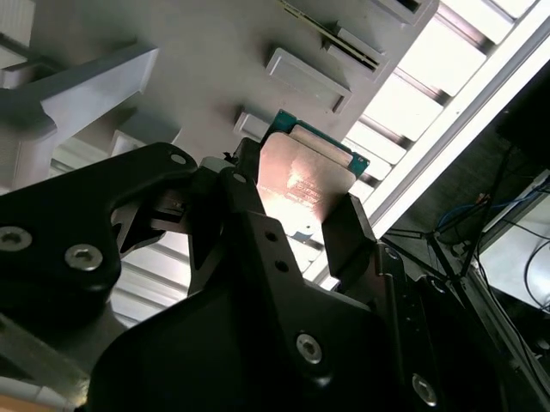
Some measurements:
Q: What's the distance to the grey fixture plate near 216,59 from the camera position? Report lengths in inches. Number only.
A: 8.9
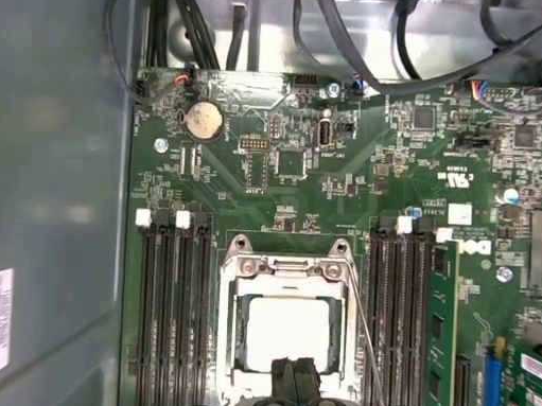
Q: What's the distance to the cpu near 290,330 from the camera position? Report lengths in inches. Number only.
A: 8.8
